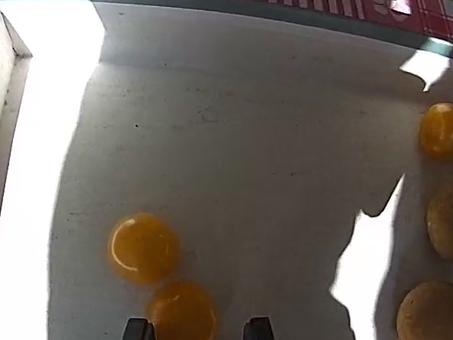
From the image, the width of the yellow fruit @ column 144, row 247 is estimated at two centimetres.
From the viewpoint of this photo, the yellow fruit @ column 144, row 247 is thirteen centimetres away.
